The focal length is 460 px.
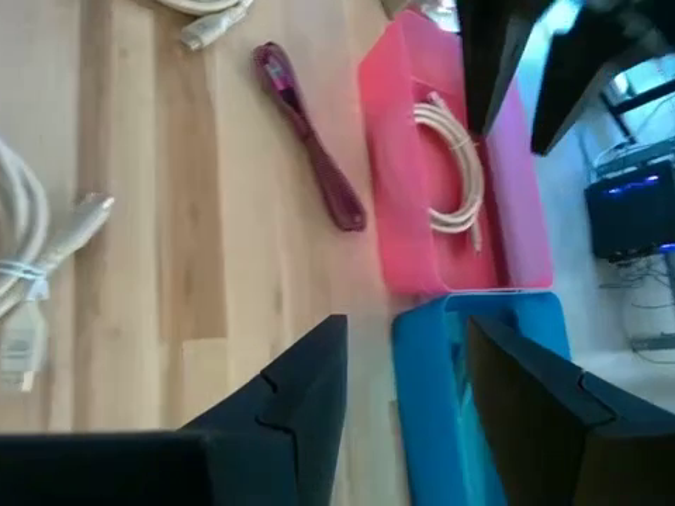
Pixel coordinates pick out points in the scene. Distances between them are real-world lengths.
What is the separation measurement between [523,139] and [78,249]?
437 millimetres

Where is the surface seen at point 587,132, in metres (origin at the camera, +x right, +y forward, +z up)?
(1.696, 2.969, 0.818)

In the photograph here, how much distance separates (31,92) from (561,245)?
255.9cm

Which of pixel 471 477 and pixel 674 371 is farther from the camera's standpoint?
pixel 674 371

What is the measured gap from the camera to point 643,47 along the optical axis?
0.221 meters

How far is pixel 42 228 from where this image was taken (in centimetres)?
24.4

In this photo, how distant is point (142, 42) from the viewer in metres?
0.320

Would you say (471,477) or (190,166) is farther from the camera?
(471,477)

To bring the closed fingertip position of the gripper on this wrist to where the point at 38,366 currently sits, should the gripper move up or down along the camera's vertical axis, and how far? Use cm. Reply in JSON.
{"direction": "down", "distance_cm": 3.7}

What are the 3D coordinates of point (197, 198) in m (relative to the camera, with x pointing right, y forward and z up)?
(-0.095, 0.318, 0.037)

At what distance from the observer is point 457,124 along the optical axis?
1.594ft

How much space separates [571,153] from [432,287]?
2.848 m

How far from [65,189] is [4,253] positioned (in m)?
0.050

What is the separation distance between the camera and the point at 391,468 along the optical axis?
0.361 m

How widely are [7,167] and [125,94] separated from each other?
90mm

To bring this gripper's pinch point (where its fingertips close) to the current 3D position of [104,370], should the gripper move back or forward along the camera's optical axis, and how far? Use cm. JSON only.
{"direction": "forward", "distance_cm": 15.3}

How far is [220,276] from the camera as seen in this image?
0.315 metres

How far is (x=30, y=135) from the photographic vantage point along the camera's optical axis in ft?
0.876

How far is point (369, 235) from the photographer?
1.330 feet

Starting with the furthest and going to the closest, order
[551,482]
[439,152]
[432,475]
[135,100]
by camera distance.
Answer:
[439,152] > [432,475] > [135,100] > [551,482]

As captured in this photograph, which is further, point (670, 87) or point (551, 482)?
point (670, 87)

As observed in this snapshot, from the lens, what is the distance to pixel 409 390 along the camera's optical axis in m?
0.369

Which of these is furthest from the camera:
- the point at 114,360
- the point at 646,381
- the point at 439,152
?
the point at 646,381

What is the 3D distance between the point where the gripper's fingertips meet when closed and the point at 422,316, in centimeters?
26.1

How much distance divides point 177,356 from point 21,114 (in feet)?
0.535

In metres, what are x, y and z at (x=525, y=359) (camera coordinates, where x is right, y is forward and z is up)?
(0.033, 0.077, -0.018)

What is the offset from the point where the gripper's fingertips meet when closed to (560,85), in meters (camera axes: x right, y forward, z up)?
(0.107, 0.138, 0.113)
